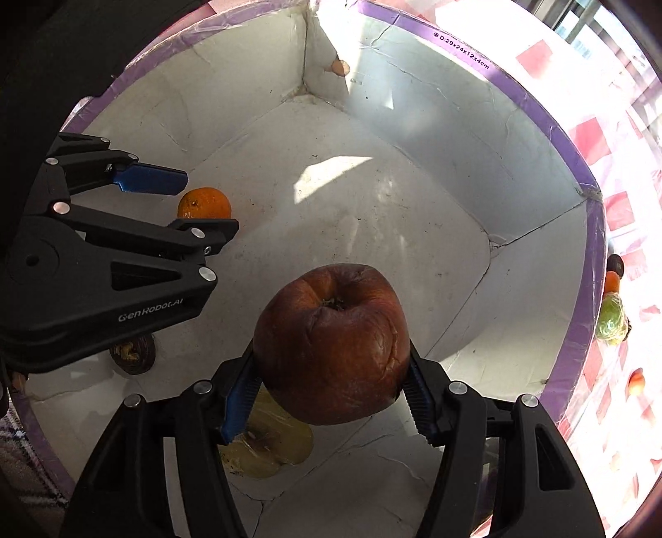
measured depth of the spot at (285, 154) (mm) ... 191
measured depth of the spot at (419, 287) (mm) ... 177
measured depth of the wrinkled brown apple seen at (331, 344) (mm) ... 77
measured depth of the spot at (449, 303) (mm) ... 176
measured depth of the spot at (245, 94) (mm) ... 161
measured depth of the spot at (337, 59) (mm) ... 155
